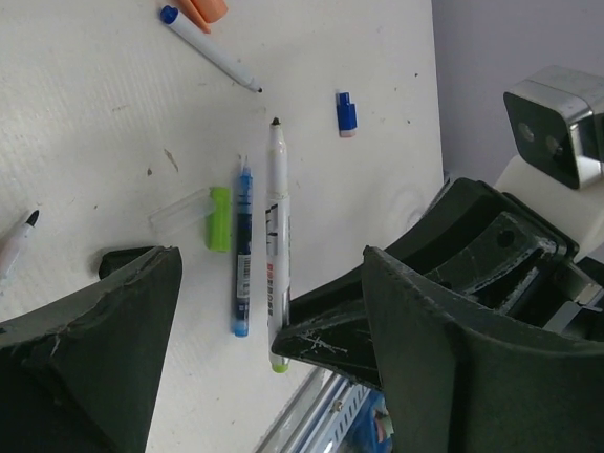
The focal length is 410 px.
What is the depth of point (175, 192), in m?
0.237
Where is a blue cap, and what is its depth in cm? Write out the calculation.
Pixel: (346, 111)
Edges: (346, 92), (346, 135)
Apparent size = 135 - 92 = 43 px
Real size ~ 3.8 cm
Depth = focal length * real size / apparent size = 410 * 3.8 / 43 = 36.2 cm
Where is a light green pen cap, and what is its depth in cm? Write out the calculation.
Pixel: (218, 242)
Edges: (219, 187), (219, 251)
Apparent size = 251 - 187 = 64 px
Real size ~ 4.0 cm
Depth = focal length * real size / apparent size = 410 * 4.0 / 64 = 25.6 cm
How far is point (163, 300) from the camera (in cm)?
12.7
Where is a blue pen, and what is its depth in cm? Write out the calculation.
Pixel: (243, 207)
Edges: (240, 336), (246, 158)
Apparent size = sqrt((246 - 240)**2 + (336 - 158)**2) = 178 px
Real size ~ 12.2 cm
Depth = focal length * real size / apparent size = 410 * 12.2 / 178 = 28.1 cm
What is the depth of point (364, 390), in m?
0.475
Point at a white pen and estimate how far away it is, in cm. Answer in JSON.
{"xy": [174, 20], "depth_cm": 21.7}
